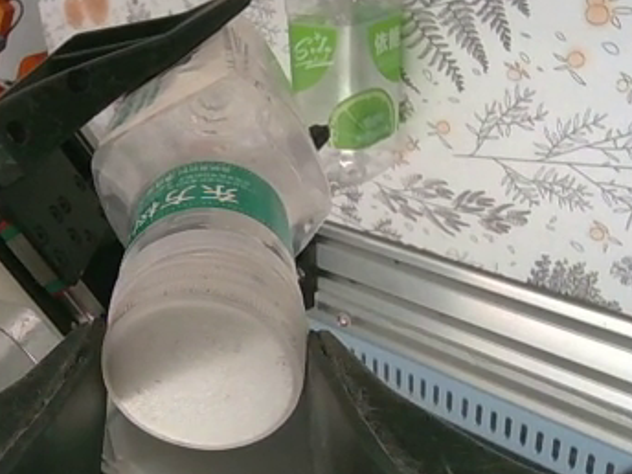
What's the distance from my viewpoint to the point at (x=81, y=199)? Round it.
25 cm

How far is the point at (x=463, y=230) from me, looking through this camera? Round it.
48 cm

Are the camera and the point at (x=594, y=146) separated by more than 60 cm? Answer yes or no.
No

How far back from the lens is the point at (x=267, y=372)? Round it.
14 cm

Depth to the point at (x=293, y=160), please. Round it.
21 cm

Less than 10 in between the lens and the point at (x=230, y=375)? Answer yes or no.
Yes

